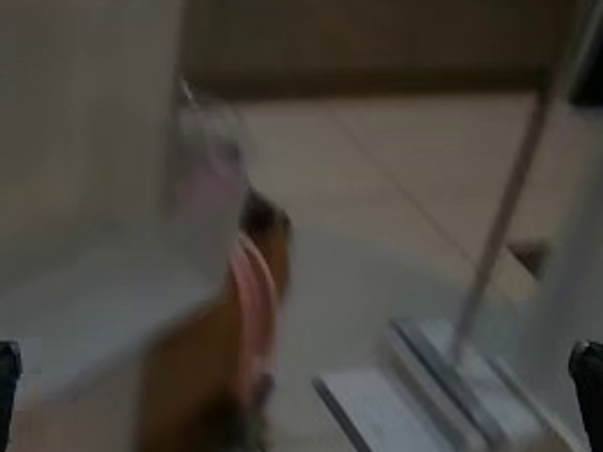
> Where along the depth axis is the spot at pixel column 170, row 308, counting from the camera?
About 428 millimetres
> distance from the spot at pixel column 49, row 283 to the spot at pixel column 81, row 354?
About 54 millimetres
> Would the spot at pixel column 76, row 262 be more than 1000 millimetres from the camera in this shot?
No
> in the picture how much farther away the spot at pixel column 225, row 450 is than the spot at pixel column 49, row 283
About 545 millimetres
